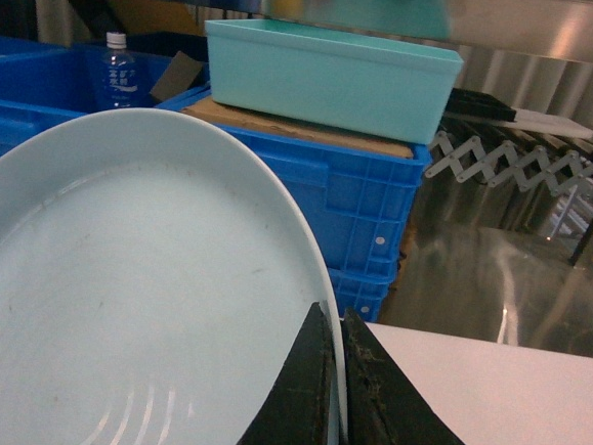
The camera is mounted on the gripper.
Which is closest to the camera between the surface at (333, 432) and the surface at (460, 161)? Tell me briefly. The closer one is the surface at (333, 432).
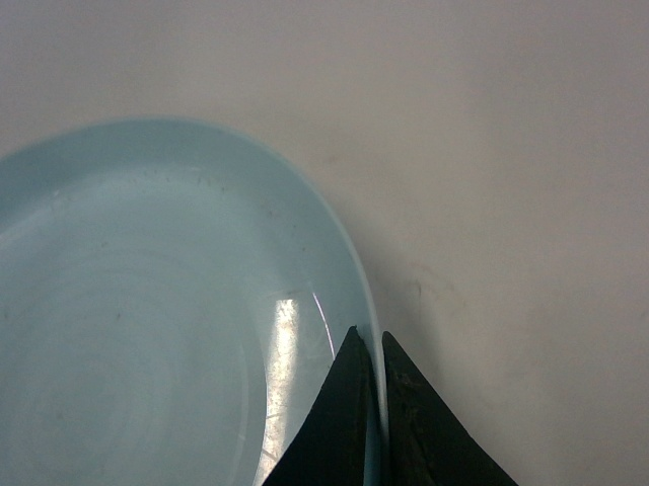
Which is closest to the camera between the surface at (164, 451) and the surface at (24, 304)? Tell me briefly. The closer one is the surface at (164, 451).
